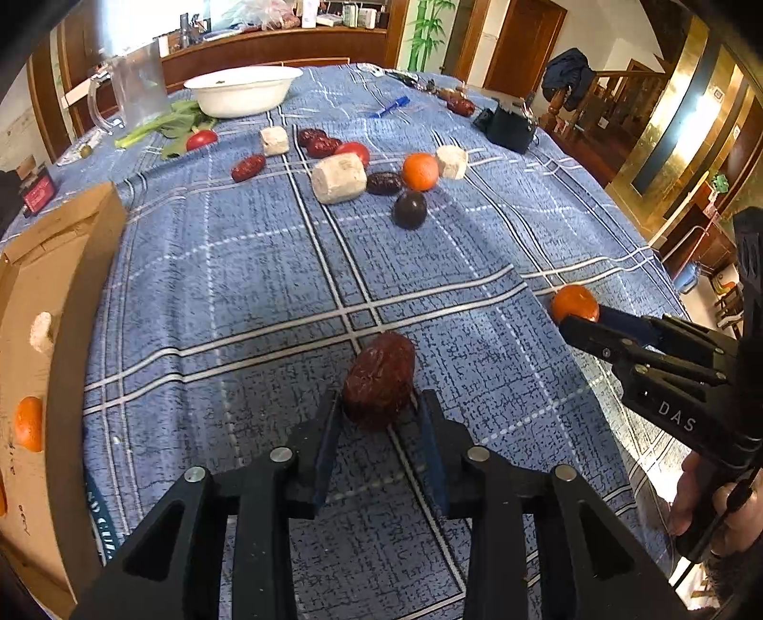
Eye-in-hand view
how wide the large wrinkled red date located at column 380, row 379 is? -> around 1.0 in
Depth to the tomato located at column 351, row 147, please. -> around 8.0 in
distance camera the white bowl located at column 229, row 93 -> around 8.6 in
